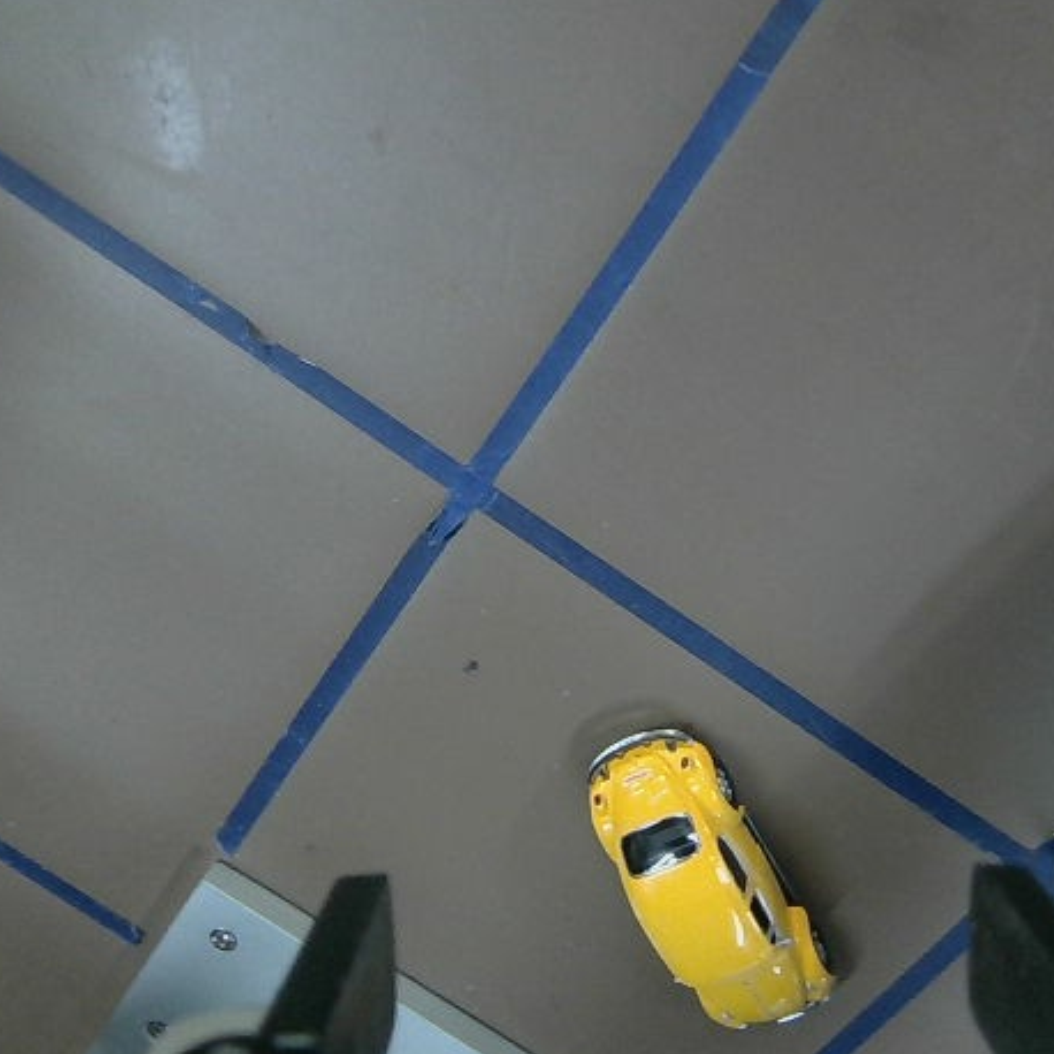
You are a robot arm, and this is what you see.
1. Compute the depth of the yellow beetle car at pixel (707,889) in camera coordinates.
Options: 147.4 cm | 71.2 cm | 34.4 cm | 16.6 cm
34.4 cm
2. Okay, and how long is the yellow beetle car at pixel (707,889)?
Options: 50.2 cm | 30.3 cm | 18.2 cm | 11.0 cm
11.0 cm
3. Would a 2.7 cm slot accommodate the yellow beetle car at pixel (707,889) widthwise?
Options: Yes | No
No
